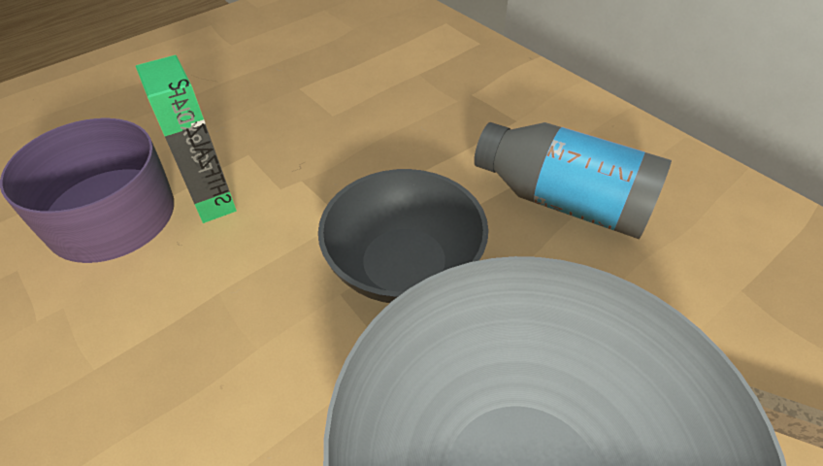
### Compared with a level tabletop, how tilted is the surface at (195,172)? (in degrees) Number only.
90

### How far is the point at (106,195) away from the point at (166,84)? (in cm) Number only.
11.8

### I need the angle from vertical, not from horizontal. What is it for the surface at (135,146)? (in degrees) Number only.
2

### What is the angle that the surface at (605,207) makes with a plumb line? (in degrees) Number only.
10

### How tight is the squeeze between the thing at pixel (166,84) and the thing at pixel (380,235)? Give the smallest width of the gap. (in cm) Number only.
7.0

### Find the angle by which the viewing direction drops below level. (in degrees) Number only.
49

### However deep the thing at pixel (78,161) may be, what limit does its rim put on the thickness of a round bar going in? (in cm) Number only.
8.0

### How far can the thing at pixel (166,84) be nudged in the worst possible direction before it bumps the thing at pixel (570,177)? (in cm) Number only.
15.4

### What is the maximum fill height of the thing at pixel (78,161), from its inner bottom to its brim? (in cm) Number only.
4.1

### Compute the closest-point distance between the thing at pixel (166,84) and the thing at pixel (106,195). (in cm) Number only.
0.9

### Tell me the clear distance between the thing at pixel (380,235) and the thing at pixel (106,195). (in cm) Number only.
10.6

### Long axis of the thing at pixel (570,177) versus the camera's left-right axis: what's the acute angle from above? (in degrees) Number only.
28

